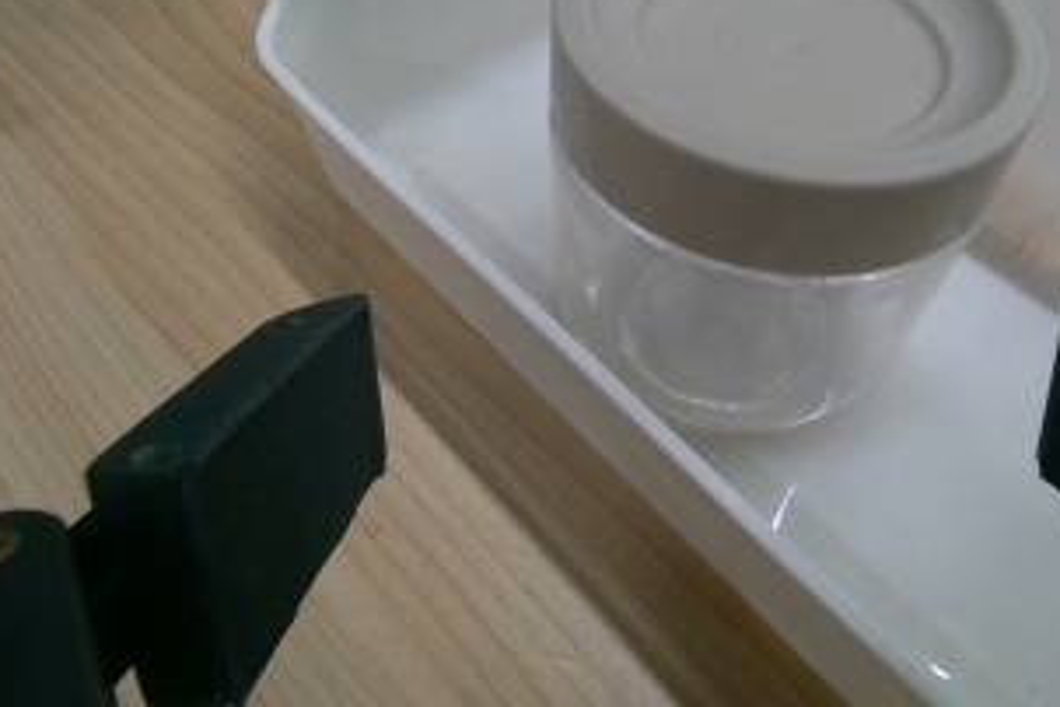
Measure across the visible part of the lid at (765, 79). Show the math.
Actual size ≈ 6.8 cm
Edge pixels: (554, 20), (1012, 148)
Size in pixels = √((1012 − 554)² + (148 − 20)²) = 476 px
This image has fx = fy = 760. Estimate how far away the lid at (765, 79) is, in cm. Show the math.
Distance = focal length × actual size / size in pixels = 760 × 6.8 / 476 = 10.9 cm
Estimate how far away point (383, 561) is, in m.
0.153
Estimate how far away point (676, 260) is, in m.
0.119
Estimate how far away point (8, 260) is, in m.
0.192
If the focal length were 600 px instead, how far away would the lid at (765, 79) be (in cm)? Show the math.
Distance = focal length × actual size / size in pixels = 600 × 6.8 / 476 = 8.6 cm
